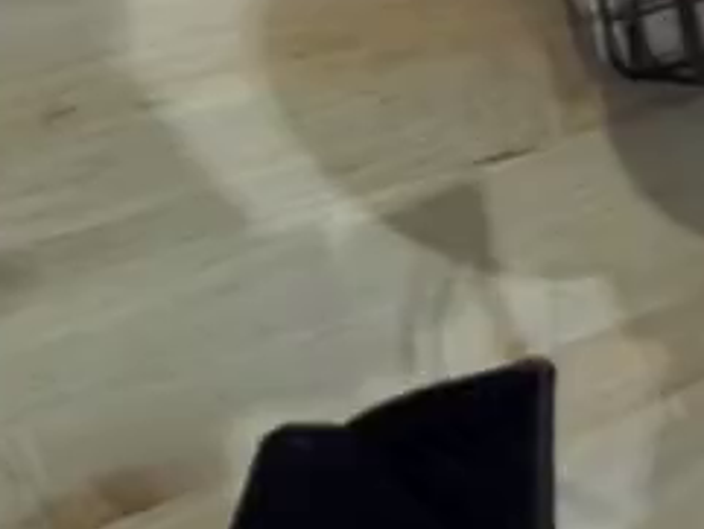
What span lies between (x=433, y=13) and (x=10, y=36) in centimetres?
15.8

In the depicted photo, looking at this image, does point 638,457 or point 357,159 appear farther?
point 638,457

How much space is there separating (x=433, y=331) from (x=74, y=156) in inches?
6.10

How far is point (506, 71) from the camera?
0.456 metres

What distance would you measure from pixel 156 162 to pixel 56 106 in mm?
37

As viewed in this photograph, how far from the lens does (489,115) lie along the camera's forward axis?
0.455 m

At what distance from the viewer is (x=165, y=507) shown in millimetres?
419

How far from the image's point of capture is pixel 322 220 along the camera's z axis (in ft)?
1.419

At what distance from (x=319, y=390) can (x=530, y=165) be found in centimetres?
13.3

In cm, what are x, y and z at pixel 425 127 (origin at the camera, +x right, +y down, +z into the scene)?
(3.1, -5.7, 44.5)

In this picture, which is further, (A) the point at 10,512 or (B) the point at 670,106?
(B) the point at 670,106

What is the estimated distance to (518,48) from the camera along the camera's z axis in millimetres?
458

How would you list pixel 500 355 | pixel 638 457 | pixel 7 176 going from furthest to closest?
pixel 638 457 → pixel 500 355 → pixel 7 176

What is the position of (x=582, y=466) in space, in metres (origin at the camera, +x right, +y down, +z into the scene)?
(0.107, 0.094, 0.486)

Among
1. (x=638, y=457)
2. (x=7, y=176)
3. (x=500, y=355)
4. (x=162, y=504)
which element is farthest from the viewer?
(x=638, y=457)

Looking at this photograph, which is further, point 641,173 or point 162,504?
point 641,173

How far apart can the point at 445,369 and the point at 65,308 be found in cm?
15.2

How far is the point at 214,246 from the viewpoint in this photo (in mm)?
418

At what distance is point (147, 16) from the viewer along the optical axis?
0.403 metres

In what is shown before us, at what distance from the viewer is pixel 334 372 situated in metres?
0.438

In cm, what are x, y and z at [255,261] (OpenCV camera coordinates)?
(-3.5, -0.1, 42.4)

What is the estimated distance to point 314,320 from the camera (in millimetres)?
434

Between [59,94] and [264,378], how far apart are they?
12.6cm
